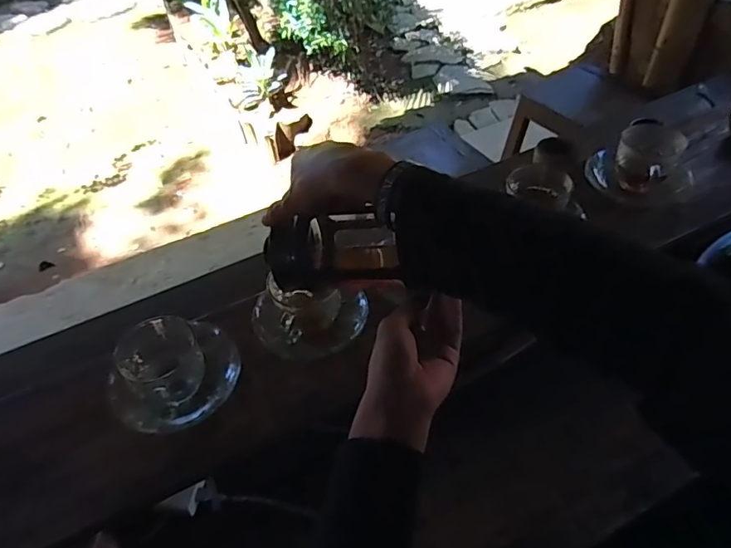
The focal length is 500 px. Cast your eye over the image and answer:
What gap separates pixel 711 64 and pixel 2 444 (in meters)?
1.745

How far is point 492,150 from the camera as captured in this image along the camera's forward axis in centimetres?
277.7

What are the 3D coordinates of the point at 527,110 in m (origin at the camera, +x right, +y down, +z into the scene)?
(0.489, -0.493, 1.524)

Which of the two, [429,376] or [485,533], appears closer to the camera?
[429,376]

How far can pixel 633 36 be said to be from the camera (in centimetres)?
156.1

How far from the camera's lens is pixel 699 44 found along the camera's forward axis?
1.381m

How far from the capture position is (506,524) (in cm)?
57.0

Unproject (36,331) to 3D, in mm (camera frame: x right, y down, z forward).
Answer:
(-1326, 231, 2003)

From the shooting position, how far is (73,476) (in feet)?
1.771

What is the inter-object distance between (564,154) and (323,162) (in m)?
0.724

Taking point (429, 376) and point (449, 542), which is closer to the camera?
point (429, 376)

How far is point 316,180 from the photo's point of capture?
407 mm

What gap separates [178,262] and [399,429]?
206.3 cm

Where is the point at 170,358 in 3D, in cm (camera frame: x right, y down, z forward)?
(-21.5, 9.3, 55.2)

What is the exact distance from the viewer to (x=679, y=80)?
1.457 metres

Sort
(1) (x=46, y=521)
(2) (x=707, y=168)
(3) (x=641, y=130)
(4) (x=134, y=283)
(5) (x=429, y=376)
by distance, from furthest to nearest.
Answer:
(4) (x=134, y=283) → (2) (x=707, y=168) → (3) (x=641, y=130) → (1) (x=46, y=521) → (5) (x=429, y=376)

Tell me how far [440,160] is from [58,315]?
1.713 meters

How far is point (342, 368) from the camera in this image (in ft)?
1.845

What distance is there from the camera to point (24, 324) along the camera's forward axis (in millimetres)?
2033

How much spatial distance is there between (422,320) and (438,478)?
22.6cm

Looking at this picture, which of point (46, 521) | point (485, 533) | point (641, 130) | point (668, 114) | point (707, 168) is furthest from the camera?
point (668, 114)

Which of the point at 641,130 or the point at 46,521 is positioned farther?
the point at 641,130

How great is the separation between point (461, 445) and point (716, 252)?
1.702ft
